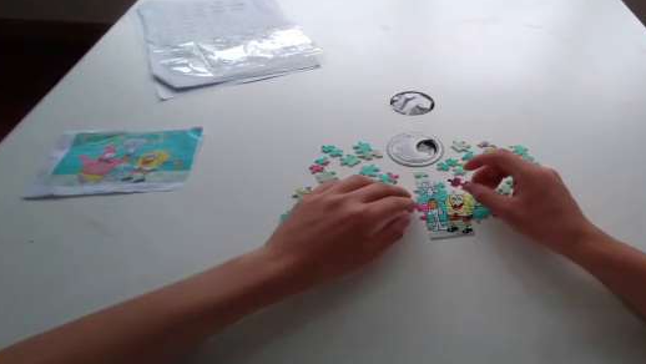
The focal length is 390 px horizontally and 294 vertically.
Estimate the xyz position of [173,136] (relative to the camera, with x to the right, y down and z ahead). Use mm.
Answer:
(-171, -77, 535)

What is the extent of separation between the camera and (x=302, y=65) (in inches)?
23.05

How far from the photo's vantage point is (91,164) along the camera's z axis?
520 millimetres

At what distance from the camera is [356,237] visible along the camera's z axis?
13.32 inches

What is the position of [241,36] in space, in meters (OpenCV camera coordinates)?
(-0.122, -0.302, 0.632)

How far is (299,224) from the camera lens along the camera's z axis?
34.4cm

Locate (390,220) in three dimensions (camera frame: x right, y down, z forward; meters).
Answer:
(0.064, 0.047, 0.361)

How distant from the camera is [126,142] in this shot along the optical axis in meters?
0.54

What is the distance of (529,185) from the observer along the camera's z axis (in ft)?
1.03

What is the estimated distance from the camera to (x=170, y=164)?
1.652 feet

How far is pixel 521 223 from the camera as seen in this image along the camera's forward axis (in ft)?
1.04

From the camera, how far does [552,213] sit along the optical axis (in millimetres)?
299
